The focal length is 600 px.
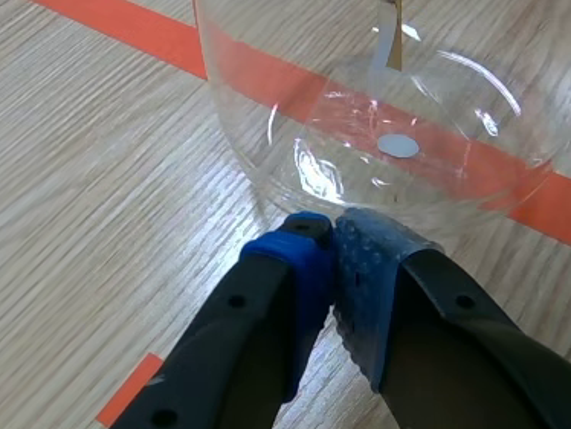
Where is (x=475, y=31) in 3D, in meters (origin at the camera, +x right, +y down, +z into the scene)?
(0.064, -0.062, 0.202)

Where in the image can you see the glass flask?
[496,17]

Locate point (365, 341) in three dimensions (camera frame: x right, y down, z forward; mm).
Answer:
(15, 23, 111)

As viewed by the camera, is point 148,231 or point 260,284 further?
point 148,231

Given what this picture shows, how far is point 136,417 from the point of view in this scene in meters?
0.07

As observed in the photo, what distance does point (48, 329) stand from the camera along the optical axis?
16.2 cm

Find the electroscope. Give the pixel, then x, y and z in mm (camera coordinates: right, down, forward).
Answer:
(403, 64), at (39, -49, 197)

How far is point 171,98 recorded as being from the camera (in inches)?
8.20

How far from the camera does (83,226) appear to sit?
18.0 cm

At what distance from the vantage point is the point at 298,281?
105 mm

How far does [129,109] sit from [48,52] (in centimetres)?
5.6

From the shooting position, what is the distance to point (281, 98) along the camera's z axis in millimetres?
198

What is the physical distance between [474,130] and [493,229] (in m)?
0.04

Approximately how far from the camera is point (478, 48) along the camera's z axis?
19.6 centimetres

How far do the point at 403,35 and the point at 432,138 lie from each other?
0.161 ft

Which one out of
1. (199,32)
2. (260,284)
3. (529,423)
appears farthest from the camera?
(199,32)

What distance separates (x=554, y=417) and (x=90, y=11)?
240mm

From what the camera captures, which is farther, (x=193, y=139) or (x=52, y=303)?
(x=193, y=139)

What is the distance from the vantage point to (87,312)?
0.533ft
